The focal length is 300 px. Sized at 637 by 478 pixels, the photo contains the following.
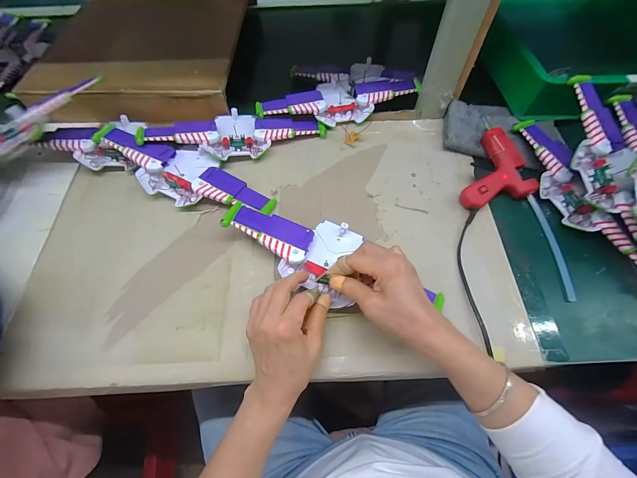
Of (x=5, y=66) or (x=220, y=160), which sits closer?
(x=220, y=160)

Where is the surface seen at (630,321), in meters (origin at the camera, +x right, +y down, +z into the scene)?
(0.382, 0.101, 0.363)

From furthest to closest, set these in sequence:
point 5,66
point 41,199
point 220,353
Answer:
point 5,66 > point 41,199 > point 220,353

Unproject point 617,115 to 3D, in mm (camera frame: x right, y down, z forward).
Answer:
(472, -195, 468)

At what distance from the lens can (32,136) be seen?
1.434ft

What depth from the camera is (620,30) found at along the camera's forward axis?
2.060 feet

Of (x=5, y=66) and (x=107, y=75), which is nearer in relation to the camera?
(x=107, y=75)

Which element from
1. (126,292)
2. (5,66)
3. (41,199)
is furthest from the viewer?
(5,66)

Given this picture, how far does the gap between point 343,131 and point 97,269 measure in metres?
0.42

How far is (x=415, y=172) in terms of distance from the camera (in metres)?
0.48

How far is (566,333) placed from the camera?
36.0 cm

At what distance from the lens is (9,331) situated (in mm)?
364

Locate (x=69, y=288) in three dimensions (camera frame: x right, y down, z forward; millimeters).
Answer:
(-319, 63, 381)

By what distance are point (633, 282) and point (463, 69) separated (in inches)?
14.68

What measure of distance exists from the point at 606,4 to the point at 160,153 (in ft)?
3.31

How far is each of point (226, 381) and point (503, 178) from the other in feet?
1.53

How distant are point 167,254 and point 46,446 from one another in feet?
1.07

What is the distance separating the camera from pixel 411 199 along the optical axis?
0.45 metres

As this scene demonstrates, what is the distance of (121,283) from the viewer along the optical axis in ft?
1.28

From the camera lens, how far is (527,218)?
0.44 metres

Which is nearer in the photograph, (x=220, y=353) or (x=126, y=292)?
(x=220, y=353)

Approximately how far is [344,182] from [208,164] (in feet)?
0.72

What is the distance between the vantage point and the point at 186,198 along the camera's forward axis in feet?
1.47
